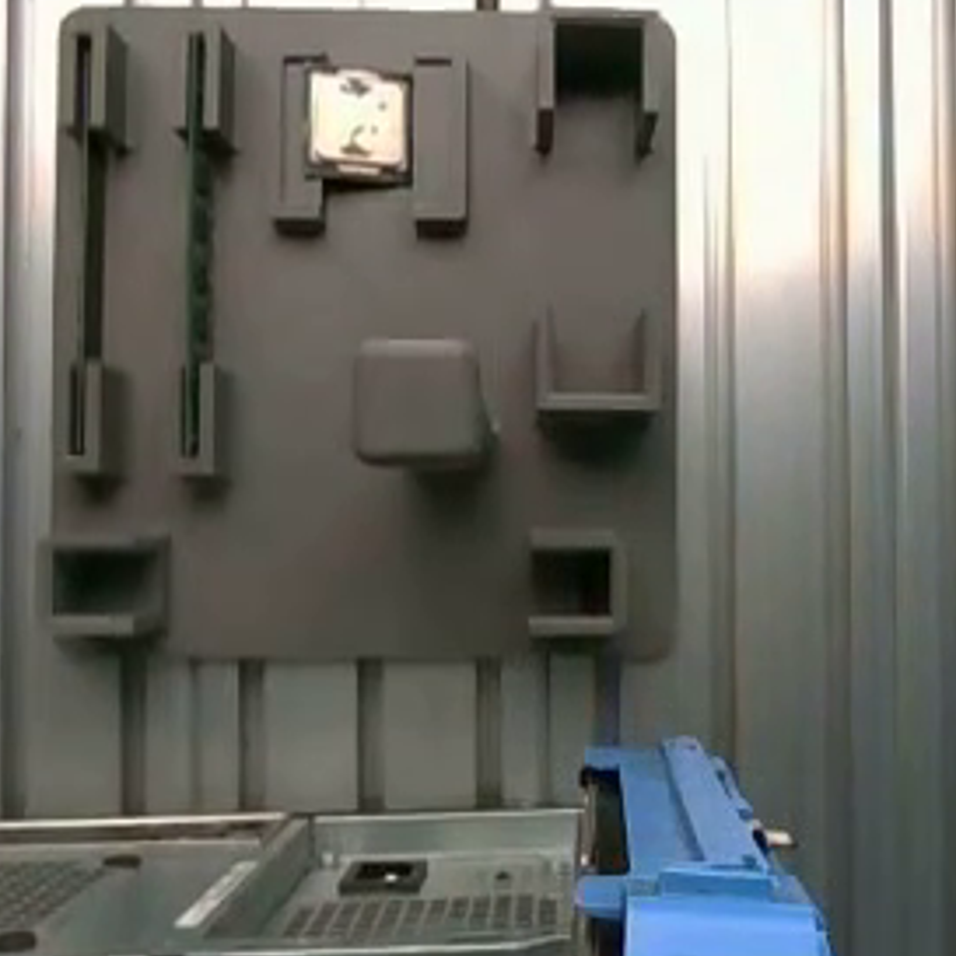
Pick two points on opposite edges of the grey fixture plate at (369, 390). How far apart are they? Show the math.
Actual size ≈ 21.7 cm
Edges: (358, 657), (363, 12)
Size in the image = √((363 − 358)² + (657 − 12)²) = 645 px
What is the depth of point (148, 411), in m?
0.457
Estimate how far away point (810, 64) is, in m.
0.481
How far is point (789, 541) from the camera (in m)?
0.475
